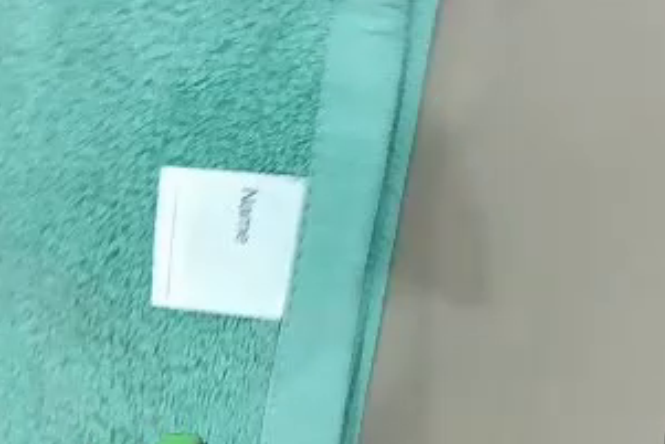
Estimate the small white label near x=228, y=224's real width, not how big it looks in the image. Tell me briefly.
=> Looks like 3.4 cm.
